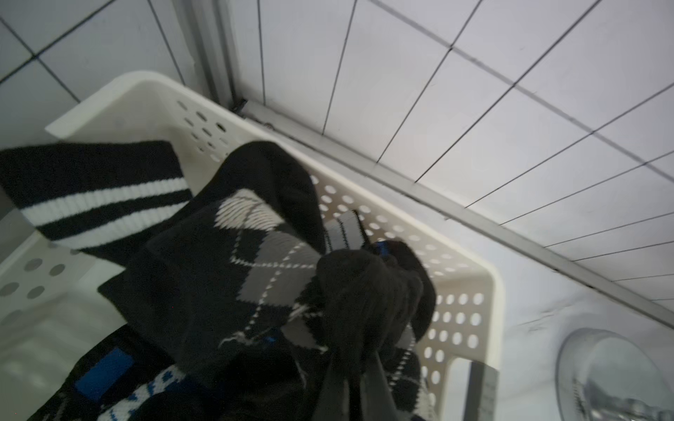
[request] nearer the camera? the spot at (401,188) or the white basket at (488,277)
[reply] The white basket at (488,277).
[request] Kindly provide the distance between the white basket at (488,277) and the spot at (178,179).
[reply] 22.9 cm.
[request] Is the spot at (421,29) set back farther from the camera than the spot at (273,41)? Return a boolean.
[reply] False
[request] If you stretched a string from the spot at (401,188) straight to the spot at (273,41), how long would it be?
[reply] 20.2 cm.
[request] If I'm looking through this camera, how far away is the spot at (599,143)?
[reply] 20.6 cm.
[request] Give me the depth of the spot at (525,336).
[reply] 26.7 cm.
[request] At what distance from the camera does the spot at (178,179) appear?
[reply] 15.5 cm.
